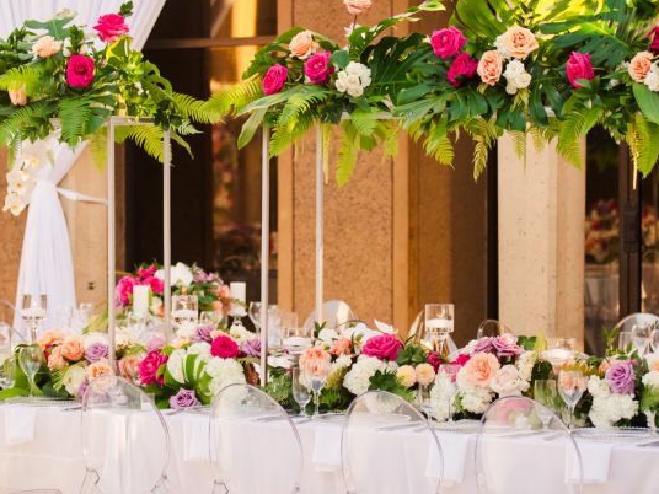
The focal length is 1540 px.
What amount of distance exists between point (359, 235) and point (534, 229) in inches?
44.5

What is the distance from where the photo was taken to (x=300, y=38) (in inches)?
201

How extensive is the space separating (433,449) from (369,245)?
14.5ft

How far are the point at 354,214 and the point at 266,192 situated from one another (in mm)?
3488

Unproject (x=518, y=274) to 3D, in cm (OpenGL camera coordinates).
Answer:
(100, -15, -824)

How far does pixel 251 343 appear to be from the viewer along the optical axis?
5.45m

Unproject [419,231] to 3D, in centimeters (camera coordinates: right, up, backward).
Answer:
(52, 9, -882)

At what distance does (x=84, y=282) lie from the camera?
944cm

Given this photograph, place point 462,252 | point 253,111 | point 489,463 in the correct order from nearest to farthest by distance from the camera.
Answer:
point 489,463 < point 253,111 < point 462,252

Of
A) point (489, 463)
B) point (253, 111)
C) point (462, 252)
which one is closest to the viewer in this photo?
point (489, 463)

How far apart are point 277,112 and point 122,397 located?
3.61ft

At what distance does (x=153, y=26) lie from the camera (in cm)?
926

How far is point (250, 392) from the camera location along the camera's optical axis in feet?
15.1

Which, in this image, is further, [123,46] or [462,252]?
[462,252]

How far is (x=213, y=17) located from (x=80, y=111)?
4914mm

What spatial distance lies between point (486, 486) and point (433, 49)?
1.41 m

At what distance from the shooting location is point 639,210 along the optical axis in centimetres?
958

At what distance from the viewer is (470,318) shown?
9488 millimetres

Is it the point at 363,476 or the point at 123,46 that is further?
the point at 123,46

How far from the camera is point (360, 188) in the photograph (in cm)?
883

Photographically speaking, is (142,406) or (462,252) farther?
(462,252)

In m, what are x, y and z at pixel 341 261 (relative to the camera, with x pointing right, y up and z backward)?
(0.07, -0.08, -8.87)

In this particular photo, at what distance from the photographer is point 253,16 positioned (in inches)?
388
